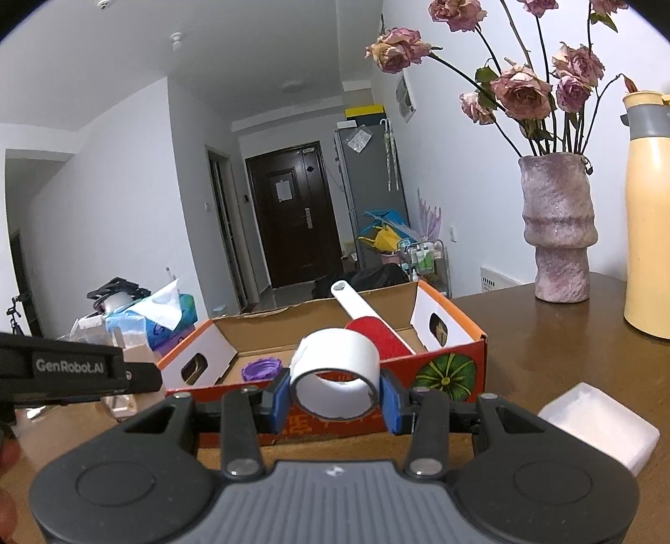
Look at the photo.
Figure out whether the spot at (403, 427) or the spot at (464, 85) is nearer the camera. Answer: The spot at (403, 427) is in front.
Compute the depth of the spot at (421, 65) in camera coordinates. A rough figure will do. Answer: That's 139cm.
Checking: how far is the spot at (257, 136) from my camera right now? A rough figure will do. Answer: Approximately 421cm.
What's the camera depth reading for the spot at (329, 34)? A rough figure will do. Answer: The depth is 213cm.
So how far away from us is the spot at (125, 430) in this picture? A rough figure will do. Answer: Roughly 6cm.
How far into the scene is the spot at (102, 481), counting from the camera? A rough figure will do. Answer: Close to 4cm.
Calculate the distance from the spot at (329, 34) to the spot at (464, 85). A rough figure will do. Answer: It's about 203cm.
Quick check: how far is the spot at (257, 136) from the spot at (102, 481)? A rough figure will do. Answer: About 504cm.
